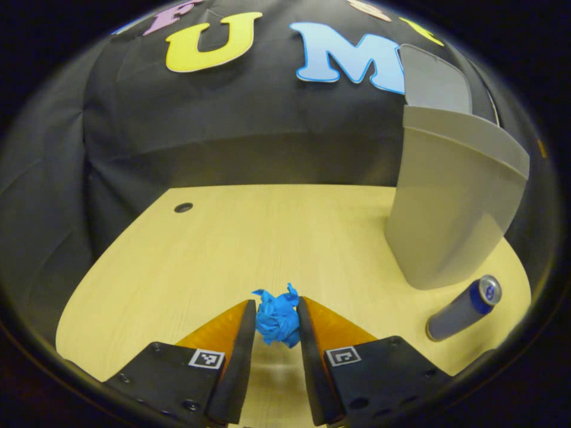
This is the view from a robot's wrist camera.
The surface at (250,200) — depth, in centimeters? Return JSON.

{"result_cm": 53.0}

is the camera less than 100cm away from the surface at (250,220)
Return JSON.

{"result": true}

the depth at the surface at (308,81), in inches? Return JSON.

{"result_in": 15.7}

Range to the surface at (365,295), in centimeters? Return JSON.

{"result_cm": 25.2}

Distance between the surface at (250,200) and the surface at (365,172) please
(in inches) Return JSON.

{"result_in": 15.0}

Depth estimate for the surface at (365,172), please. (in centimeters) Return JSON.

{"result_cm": 57.5}

